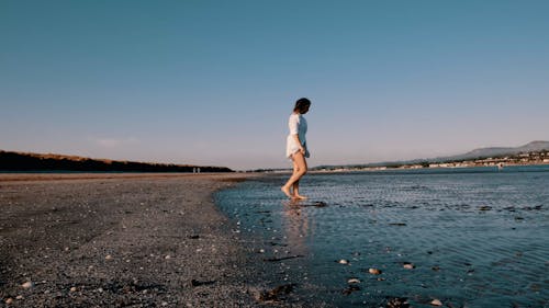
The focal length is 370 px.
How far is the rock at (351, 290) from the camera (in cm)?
326.9
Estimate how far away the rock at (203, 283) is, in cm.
343.8
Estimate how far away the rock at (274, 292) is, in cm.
318.2
